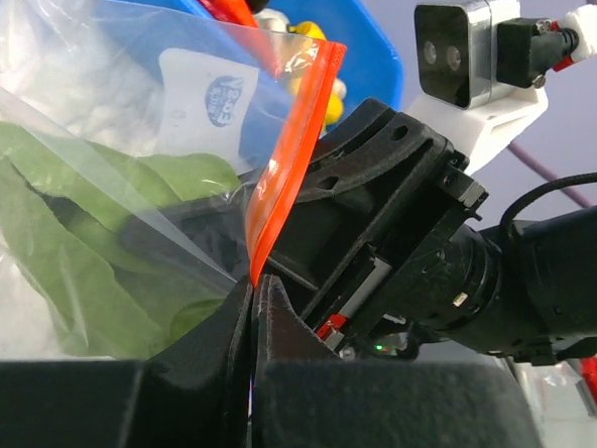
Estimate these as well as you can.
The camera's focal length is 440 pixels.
Looking at this photo, is the surface at (456, 299) farther from the camera than the surface at (337, 37)? -> no
Using depth, how far is the surface at (387, 287) from the surface at (337, 37)? -> Close to 58.6 centimetres.
In this picture, how far from the camera is the surface at (522, 105)? -> The camera is 17.9 centimetres from the surface at (522, 105).
I'd like to know the distance between the surface at (522, 105) and the surface at (534, 35). -> Straight line: 2.7 centimetres.
Could you estimate how far the surface at (387, 287) is from the camera? -> That's 17.5 centimetres.
Please tell me the depth of the surface at (321, 154) as seen from the camera. -> Depth: 18.7 centimetres.
